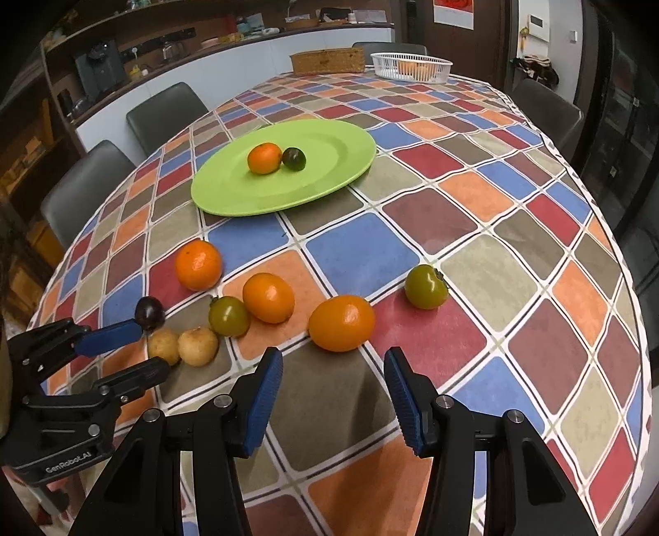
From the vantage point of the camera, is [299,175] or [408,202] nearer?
[408,202]

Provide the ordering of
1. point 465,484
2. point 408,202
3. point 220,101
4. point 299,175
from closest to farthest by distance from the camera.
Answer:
point 465,484
point 408,202
point 299,175
point 220,101

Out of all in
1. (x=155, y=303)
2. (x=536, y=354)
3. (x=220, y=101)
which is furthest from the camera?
(x=220, y=101)

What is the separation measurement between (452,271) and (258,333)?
0.474 feet

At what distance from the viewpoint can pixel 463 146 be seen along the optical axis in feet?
0.929

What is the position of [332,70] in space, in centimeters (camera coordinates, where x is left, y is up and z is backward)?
(0.4, 74.3, -65.2)

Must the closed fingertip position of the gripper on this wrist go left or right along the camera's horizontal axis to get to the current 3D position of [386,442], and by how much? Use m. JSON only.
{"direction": "right", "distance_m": 0.028}

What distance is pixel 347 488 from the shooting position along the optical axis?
10.5cm

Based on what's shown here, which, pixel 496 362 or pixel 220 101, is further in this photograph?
pixel 220 101

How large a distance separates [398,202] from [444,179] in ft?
0.240

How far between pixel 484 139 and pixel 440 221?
0.801 feet

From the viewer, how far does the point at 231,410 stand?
0.073 metres

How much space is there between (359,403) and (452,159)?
288 millimetres

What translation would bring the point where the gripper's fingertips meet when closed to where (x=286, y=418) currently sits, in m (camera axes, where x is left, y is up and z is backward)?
(0.028, -0.041, -0.001)

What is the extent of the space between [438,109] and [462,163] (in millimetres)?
236

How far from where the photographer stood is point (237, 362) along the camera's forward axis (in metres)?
0.153

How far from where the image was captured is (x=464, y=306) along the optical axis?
0.518 feet

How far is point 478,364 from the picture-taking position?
135 mm

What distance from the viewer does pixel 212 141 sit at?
383 millimetres

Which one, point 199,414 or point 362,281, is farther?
point 362,281

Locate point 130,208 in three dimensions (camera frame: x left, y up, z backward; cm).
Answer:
(33.0, 12.4, -30.2)

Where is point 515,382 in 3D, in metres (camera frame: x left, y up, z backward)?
(-0.117, -0.063, -0.124)

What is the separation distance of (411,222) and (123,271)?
1.018 feet

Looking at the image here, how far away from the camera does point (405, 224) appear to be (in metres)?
0.204

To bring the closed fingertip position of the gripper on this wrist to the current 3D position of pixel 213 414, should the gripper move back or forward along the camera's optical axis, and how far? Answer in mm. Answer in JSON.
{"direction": "back", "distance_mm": 61}

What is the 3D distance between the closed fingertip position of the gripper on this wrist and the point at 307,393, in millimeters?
33

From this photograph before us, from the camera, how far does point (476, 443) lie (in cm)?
6.3
